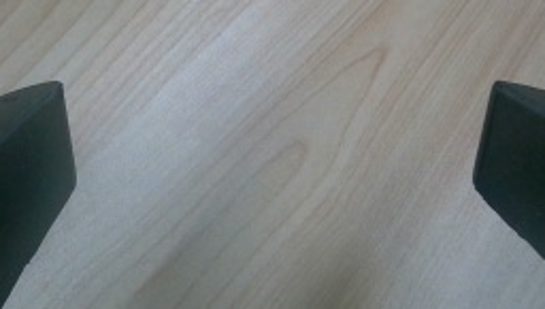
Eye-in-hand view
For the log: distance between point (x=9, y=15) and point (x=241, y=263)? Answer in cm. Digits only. 12.3
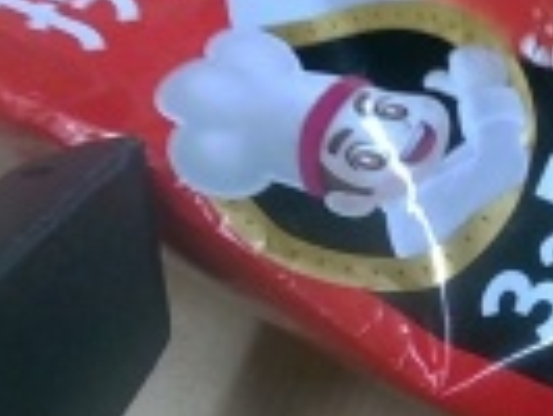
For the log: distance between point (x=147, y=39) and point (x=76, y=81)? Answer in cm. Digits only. 1.0
